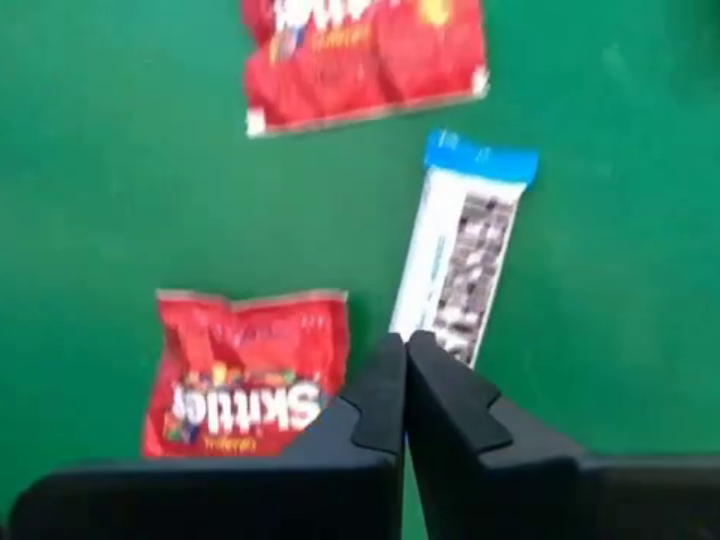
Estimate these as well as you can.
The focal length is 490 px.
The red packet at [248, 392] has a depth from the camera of 163 mm.
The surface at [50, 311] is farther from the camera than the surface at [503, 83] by 55 mm.
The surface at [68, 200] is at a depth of 204 mm.
